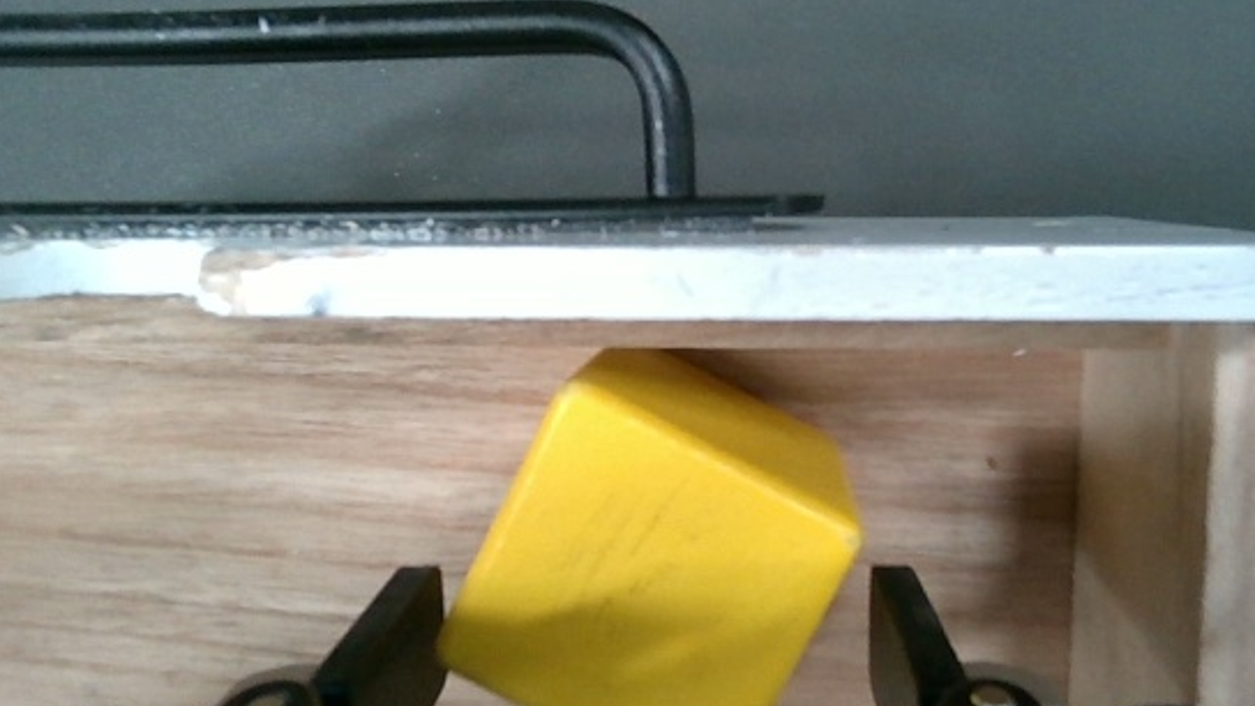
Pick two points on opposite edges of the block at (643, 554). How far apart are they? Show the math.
Physical size ~ 4.9 cm
Edge pixels: (509, 487), (811, 638)
Size in the image = sqrt((811 - 509)**2 + (638 - 487)**2) = 338 px
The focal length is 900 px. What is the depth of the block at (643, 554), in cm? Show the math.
Depth = focal length * physical size / size in the image = 900 * 4.9 / 338 = 13.0 cm
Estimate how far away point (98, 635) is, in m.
0.19
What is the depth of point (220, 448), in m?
0.18
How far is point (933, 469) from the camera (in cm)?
17.5
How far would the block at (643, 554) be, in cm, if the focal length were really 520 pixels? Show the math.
Depth = focal length * physical size / size in the image = 520 * 4.9 / 338 = 7.5 cm
